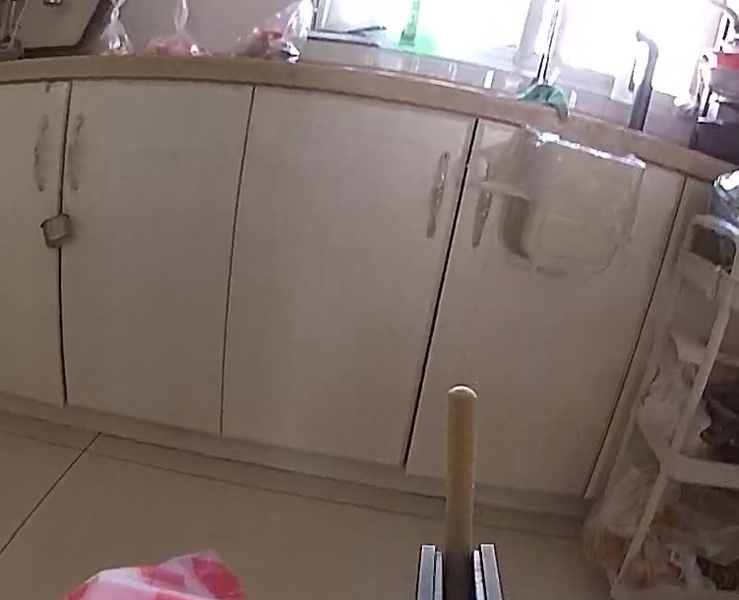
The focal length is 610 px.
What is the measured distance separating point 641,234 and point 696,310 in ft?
0.554

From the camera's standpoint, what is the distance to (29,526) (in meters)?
0.914

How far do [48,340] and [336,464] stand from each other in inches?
25.81

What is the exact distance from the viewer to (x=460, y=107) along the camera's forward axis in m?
0.937

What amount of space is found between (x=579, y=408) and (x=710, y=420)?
262 millimetres

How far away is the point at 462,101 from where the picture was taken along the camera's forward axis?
93.4 centimetres

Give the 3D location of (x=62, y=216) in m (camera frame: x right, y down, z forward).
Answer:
(-0.580, -0.177, 1.040)

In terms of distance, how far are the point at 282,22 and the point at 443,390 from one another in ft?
2.813

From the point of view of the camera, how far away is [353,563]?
970 millimetres

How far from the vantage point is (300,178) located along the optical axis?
996 millimetres

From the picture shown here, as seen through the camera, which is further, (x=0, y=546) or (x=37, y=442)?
(x=37, y=442)

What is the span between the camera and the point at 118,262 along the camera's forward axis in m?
1.068

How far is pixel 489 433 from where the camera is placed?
108.6cm

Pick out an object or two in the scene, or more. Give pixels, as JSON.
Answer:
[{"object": "wooden chopstick", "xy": [459, 461]}]

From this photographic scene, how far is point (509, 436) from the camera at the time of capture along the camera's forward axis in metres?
1.082

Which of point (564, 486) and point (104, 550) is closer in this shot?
point (104, 550)

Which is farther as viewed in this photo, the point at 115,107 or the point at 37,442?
the point at 37,442

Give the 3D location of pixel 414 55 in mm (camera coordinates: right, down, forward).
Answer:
(97, -621, 1442)
